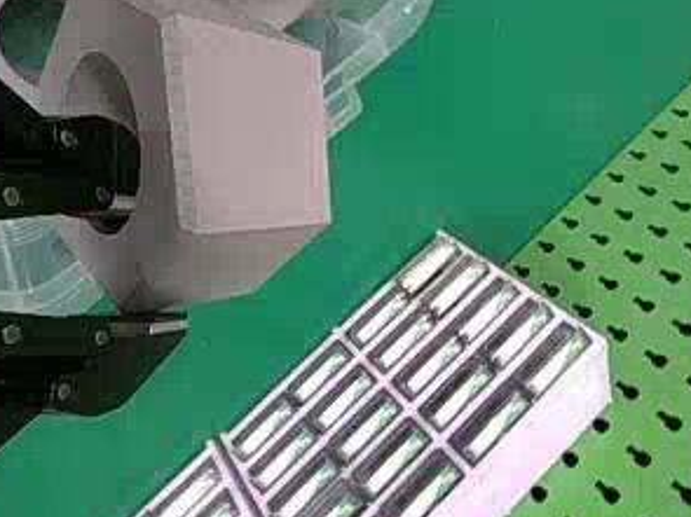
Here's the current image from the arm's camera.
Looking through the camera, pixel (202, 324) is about 0.460m away.
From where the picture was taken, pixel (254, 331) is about 0.496m away.
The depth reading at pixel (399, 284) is 0.543m.
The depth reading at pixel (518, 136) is 0.576m.
